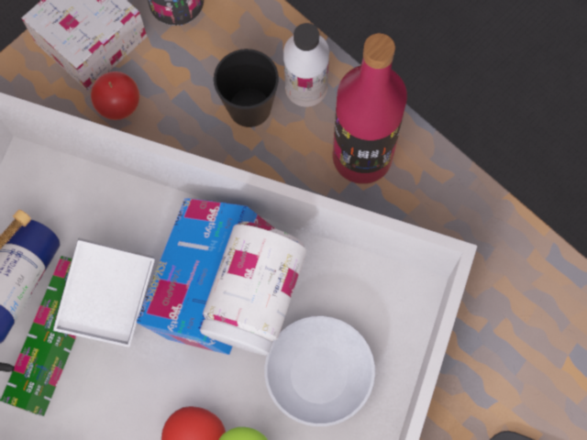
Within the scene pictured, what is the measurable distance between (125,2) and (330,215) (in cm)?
38.5

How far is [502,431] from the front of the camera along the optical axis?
1174 millimetres

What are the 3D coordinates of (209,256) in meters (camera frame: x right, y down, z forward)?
(-0.095, 0.041, 1.151)

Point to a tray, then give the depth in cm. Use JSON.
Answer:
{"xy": [104, 292], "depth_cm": 117.2}

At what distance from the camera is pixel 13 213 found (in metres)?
1.263

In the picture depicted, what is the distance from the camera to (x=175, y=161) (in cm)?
116.1

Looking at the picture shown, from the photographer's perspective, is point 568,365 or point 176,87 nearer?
point 568,365

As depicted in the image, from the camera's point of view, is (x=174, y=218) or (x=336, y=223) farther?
(x=174, y=218)

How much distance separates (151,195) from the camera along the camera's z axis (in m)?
1.267

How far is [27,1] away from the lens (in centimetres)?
223.0

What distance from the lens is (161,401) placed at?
1193mm

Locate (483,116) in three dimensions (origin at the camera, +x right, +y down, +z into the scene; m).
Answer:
(0.400, -0.217, 2.140)

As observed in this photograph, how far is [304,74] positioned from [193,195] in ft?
0.678

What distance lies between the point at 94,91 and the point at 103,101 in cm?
2.0

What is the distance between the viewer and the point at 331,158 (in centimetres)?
128.3

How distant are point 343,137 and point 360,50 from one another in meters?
1.069

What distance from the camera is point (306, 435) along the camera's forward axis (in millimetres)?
1180
